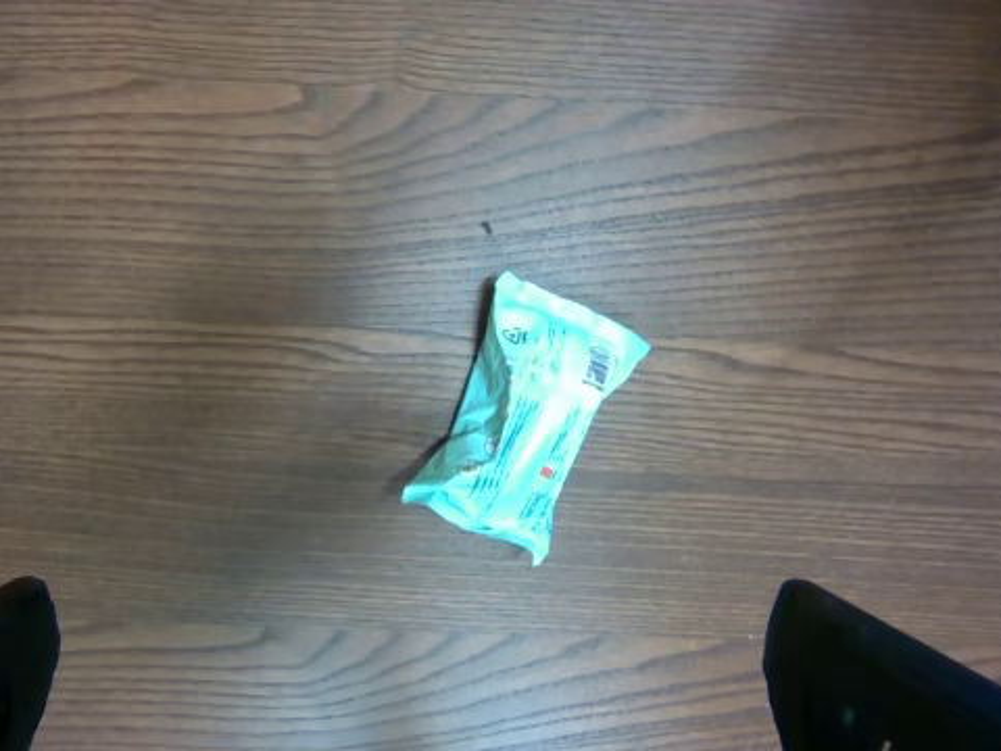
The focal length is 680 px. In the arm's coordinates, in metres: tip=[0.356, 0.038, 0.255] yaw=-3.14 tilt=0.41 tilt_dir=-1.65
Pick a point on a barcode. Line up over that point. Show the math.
Barcode: pixel (599, 355)
Spot straight below the gripper: (382, 416)
Offset right in the image ≈ 0.105 m
Offset up in the image ≈ 0.033 m
Image right, in the arm's axes = (cos(yaw), sin(yaw)) = (cos(-3.14), sin(-3.14)) = (-1.000, -0.002)
Image up, in the arm's axes = (-sin(yaw), cos(yaw)) = (0.002, -1.000)
Move = offset right × image right + offset up × image up = 0.105 × (-1.000, -0.002) + 0.033 × (0.002, -1.000) = (-0.105, -0.033) m
Goal = tip + move = (0.356, 0.038) + (-0.105, -0.033) = (0.251, 0.005) m
Distance to move = √((-0.105)² + (-0.033)²) = 0.110 m
Lined up already (within 0.02 m)? 0.110 ≥ 0.02, so no
